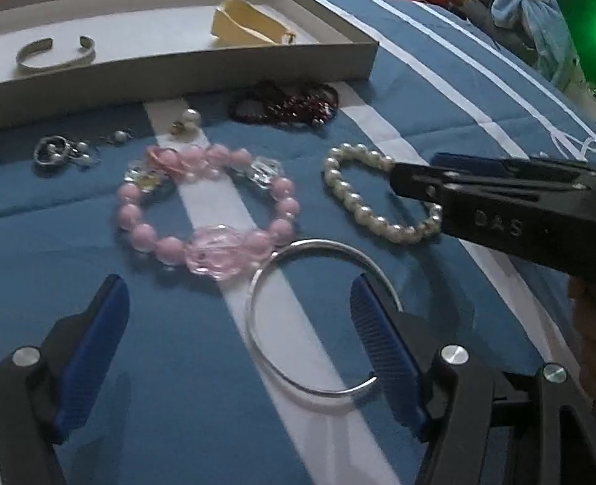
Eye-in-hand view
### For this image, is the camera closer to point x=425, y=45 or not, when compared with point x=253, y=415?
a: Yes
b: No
b: No

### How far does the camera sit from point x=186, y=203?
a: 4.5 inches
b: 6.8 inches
b: 6.8 inches

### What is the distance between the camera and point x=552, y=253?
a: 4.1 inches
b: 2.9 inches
a: 4.1 inches

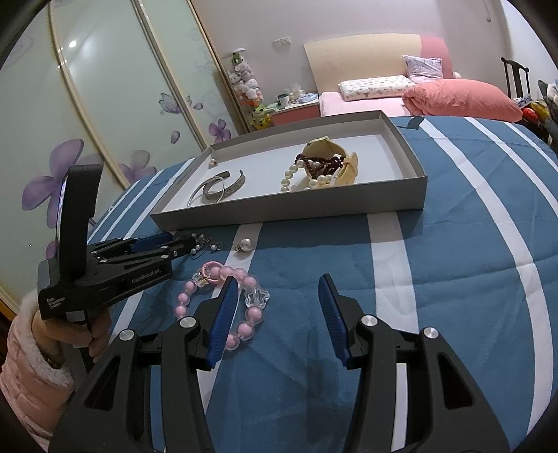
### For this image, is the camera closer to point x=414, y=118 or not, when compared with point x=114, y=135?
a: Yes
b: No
a: Yes

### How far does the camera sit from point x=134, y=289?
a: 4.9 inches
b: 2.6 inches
a: 4.9 inches

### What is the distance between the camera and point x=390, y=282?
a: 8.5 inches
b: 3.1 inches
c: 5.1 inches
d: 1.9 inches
c: 5.1 inches

